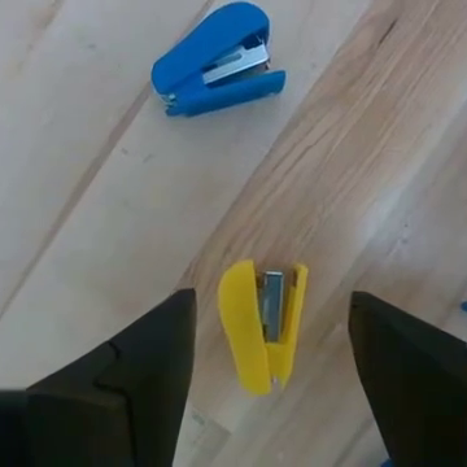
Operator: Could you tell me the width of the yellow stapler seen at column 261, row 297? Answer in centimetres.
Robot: 2.2 centimetres
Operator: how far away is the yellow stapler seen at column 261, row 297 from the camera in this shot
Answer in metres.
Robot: 0.126 metres
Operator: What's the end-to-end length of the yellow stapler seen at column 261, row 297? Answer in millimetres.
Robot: 35 millimetres
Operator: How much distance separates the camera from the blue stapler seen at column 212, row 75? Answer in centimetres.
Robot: 12.7 centimetres
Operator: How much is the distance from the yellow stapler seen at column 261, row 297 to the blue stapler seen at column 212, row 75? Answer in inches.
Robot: 2.7 inches
